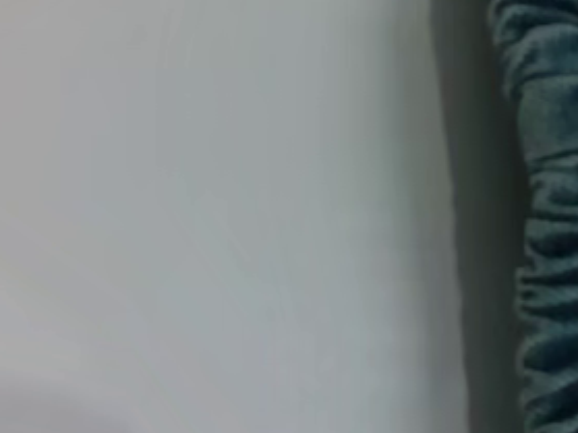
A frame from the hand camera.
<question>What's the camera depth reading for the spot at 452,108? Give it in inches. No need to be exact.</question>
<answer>11</answer>
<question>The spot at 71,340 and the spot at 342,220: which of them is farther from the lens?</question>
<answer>spot at 342,220</answer>
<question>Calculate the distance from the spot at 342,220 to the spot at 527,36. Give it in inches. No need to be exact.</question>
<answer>2</answer>
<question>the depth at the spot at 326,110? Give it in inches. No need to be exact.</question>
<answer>10</answer>
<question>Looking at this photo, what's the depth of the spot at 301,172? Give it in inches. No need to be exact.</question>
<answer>10</answer>
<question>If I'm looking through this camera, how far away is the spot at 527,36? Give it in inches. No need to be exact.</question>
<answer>11</answer>
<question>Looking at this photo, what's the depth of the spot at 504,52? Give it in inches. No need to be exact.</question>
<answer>11</answer>
